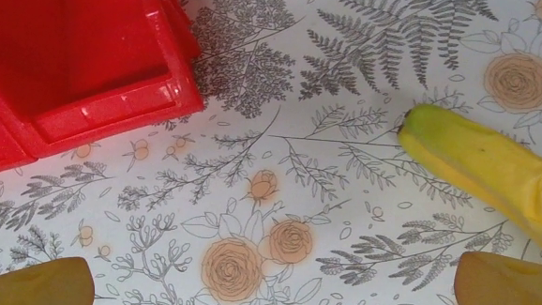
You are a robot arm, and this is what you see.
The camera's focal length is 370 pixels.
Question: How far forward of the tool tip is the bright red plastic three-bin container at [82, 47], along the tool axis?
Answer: 22.8 cm

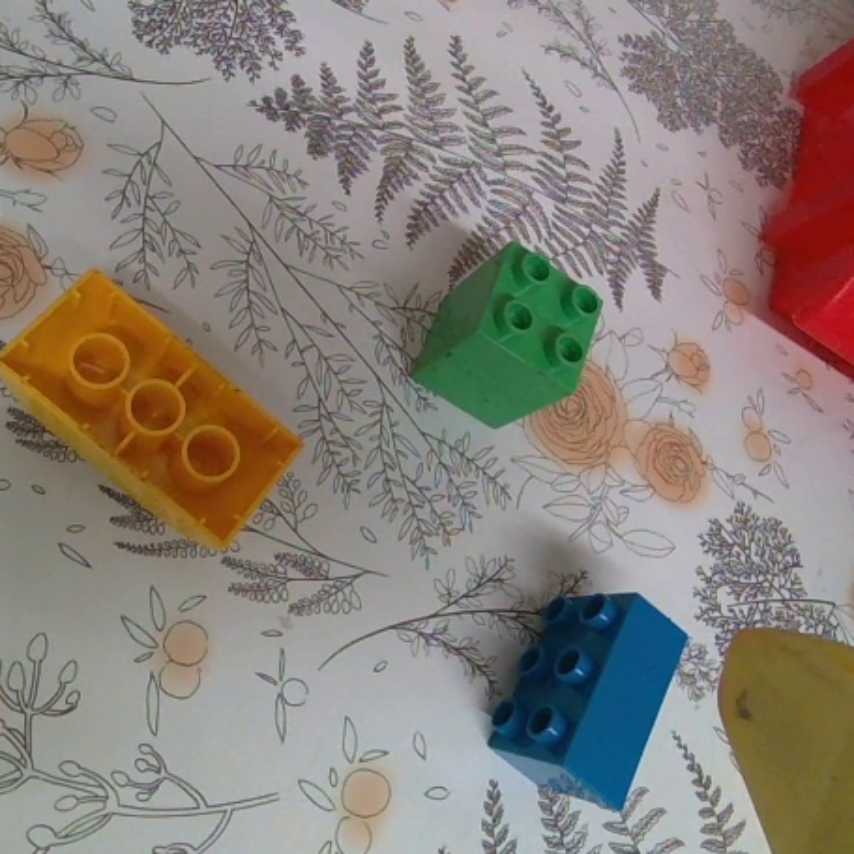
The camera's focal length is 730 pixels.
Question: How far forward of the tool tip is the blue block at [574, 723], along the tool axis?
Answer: 5.2 cm

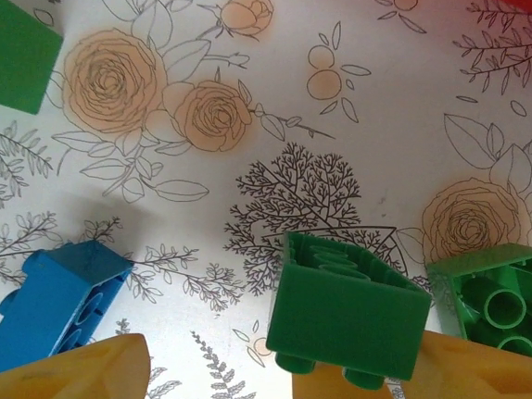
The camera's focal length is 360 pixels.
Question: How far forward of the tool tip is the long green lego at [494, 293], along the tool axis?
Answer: 2.2 cm

